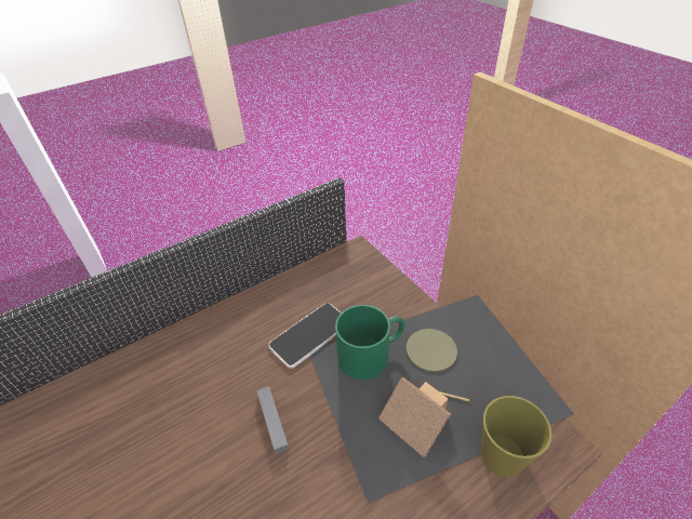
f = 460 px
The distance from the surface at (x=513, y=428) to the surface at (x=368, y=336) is 11.3 inches.
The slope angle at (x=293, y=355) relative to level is 0°.
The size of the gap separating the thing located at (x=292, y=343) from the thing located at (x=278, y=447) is 2.1 inches.
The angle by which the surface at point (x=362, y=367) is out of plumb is 0°.
